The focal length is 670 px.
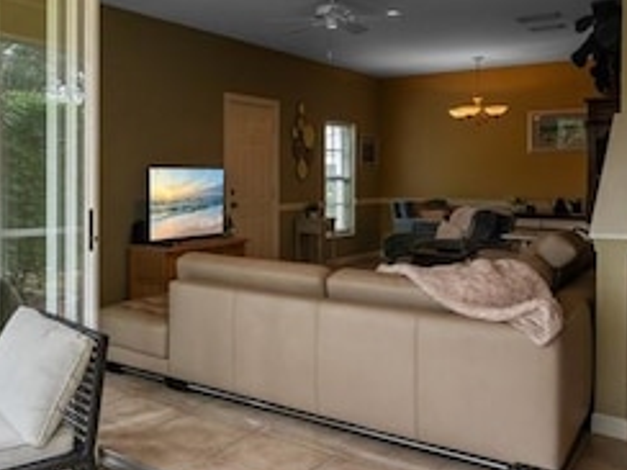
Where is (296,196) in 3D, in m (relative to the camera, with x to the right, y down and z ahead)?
(-0.28, -0.48, 8.28)

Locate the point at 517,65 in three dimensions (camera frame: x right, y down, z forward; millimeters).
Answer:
(2491, -2241, 9568)

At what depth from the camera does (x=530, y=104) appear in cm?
971

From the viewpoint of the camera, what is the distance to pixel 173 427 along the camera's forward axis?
3449 mm

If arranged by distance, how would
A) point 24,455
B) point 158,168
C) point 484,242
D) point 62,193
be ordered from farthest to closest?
1. point 484,242
2. point 158,168
3. point 62,193
4. point 24,455

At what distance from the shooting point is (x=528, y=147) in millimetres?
9755

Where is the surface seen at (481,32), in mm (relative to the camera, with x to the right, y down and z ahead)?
(1543, -2017, 7113)

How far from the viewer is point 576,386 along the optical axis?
3.52 metres

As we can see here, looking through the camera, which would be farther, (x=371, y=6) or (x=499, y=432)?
(x=371, y=6)

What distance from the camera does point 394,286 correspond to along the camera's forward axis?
3.51 m

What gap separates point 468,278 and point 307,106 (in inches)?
212

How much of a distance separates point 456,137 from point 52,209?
7807 mm

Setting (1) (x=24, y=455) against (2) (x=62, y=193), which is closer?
(1) (x=24, y=455)

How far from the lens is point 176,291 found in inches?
156

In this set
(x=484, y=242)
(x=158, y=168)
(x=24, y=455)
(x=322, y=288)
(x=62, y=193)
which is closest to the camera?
(x=24, y=455)

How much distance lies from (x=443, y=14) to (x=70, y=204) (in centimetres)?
436

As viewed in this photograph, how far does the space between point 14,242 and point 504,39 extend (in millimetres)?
5883

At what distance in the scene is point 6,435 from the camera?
2.27 m

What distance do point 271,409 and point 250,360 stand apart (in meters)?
0.30

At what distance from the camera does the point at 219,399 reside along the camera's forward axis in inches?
156

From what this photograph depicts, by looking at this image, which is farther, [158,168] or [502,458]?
[158,168]

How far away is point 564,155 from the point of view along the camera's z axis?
9612 millimetres

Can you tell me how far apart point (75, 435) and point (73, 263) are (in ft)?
2.78
